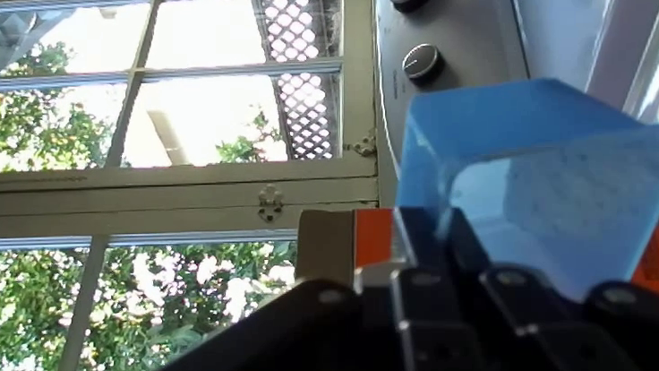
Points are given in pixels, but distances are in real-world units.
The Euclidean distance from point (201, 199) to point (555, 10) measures 69cm.
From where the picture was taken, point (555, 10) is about 63cm away.
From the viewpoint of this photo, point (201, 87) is 135cm away.
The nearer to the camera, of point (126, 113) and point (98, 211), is point (98, 211).
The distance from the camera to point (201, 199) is 113cm.
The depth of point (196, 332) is 106cm.
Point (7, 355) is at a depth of 110cm.
